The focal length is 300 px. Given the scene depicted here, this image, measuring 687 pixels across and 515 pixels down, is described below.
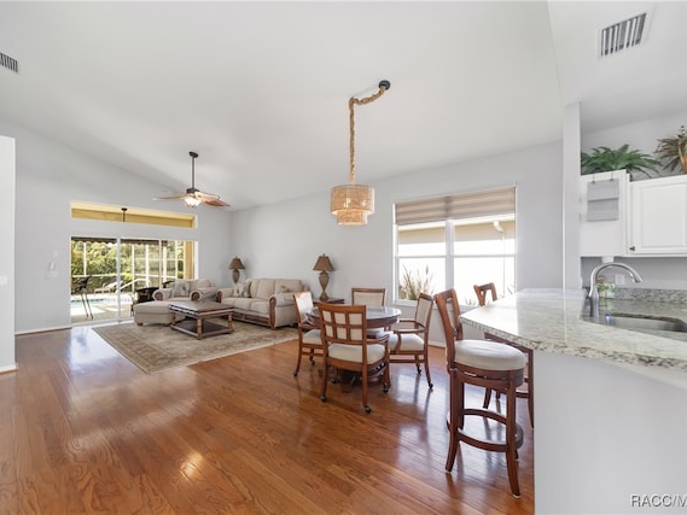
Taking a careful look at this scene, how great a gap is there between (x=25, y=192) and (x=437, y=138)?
280 inches

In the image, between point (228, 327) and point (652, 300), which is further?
point (228, 327)

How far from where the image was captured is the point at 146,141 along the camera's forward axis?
16.8 feet

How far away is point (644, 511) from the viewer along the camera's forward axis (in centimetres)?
100

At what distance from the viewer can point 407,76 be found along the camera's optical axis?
9.82 feet

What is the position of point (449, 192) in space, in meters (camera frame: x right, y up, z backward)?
(1.57, 0.97, -4.50)

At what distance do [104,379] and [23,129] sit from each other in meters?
5.27

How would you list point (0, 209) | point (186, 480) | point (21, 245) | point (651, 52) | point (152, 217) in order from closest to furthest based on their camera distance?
point (186, 480)
point (651, 52)
point (0, 209)
point (21, 245)
point (152, 217)

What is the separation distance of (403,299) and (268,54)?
12.7ft

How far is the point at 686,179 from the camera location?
7.62ft

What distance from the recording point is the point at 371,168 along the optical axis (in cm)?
491

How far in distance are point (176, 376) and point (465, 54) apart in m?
4.32

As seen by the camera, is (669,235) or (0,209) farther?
(0,209)

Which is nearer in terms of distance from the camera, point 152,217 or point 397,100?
point 397,100

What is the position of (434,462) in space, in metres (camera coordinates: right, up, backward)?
(0.57, -1.31, -1.93)

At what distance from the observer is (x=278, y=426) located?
231 centimetres

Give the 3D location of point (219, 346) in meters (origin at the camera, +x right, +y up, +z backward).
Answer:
(-1.85, -1.32, -4.35)

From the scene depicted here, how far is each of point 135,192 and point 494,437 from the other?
25.6ft

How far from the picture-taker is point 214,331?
5.14 m

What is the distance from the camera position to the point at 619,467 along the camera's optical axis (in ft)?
3.44

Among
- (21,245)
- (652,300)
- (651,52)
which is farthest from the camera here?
(21,245)

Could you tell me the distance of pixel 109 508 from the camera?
4.98 feet

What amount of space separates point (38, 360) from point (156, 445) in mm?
3210
